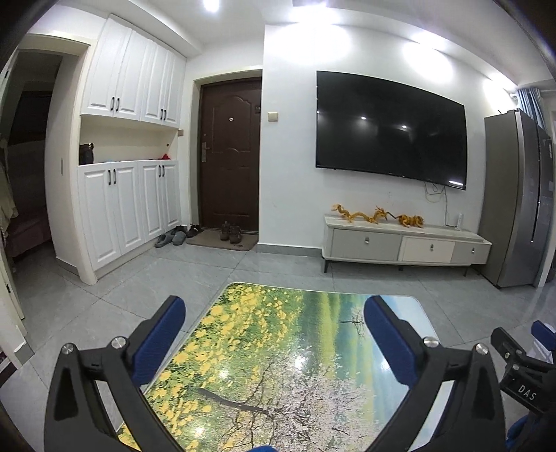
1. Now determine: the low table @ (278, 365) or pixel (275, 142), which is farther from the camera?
pixel (275, 142)
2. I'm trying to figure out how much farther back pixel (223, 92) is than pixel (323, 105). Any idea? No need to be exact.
approx. 2 feet
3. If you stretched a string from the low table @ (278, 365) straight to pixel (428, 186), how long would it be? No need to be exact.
approx. 7 feet
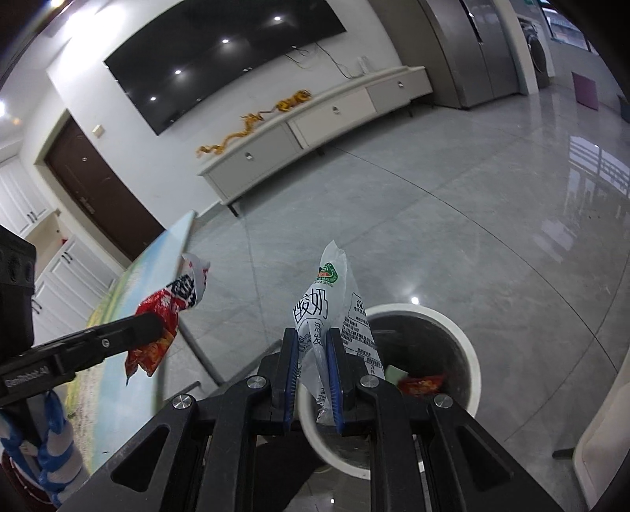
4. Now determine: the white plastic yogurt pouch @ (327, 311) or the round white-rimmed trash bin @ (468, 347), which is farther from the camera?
the round white-rimmed trash bin
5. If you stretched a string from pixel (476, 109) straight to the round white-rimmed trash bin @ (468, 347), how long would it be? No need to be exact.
approx. 6 feet
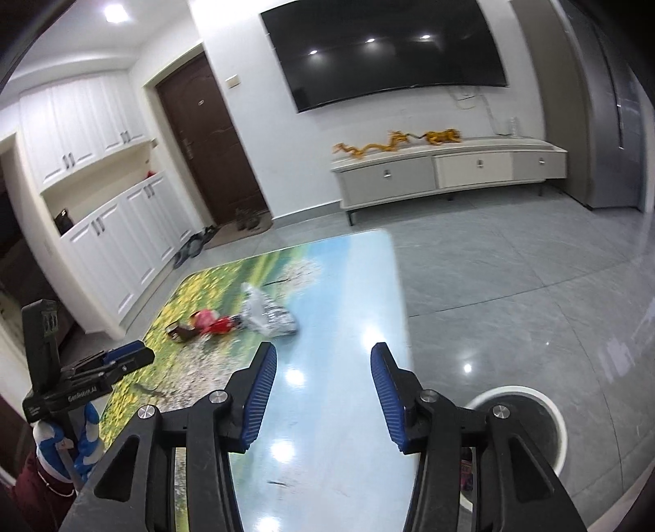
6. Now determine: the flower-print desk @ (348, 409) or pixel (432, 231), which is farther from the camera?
pixel (432, 231)
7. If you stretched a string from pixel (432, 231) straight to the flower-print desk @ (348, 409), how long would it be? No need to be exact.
approx. 4 feet
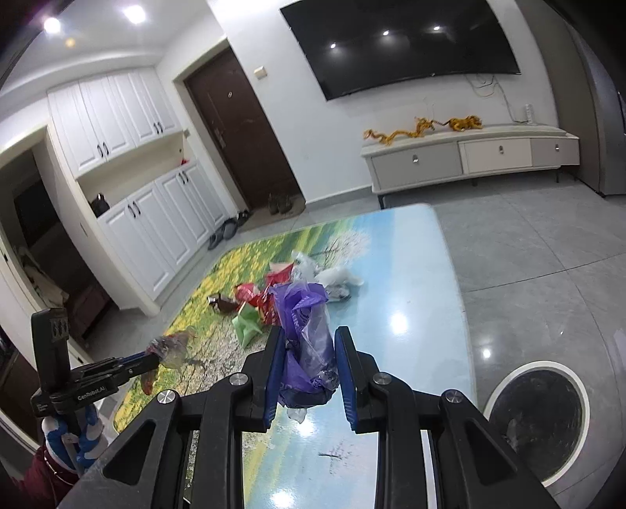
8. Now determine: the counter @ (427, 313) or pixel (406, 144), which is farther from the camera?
pixel (406, 144)
